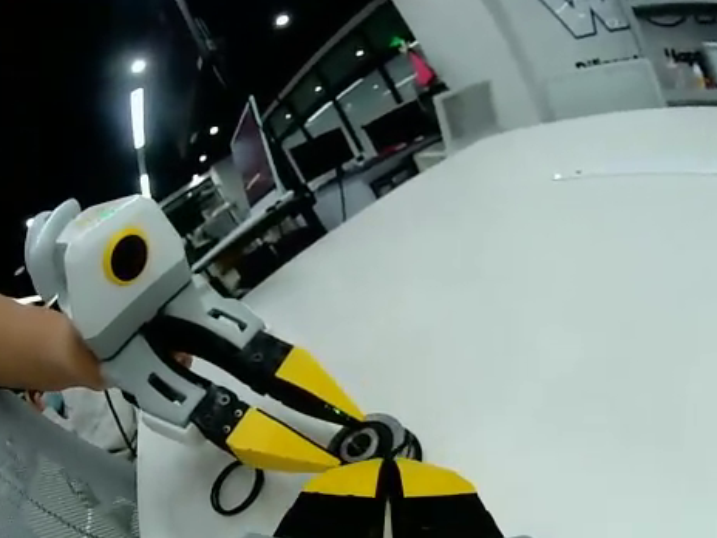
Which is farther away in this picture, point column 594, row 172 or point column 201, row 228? Point column 201, row 228
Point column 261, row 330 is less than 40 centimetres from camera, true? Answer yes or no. Yes
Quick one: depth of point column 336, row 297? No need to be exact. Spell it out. Thirty-five centimetres
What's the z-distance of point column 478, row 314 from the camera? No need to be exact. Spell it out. Twenty centimetres
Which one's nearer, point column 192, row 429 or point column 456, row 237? Point column 192, row 429
